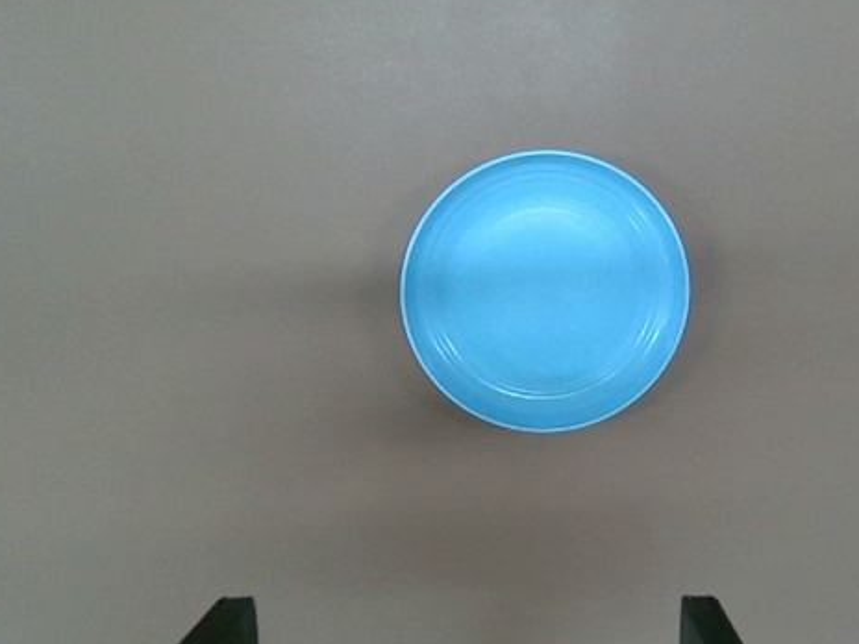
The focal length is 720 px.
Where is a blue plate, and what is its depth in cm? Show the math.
Pixel: (543, 293)
Opposite edges: (400, 291), (689, 291)
Span in the image = 689 − 400 = 289 px
True span ≈ 19.8 cm
Depth = focal length × true span / span in the image = 720 × 19.8 / 289 = 49.3 cm
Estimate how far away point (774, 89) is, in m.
0.48
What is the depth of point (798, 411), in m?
0.55
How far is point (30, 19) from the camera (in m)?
0.46
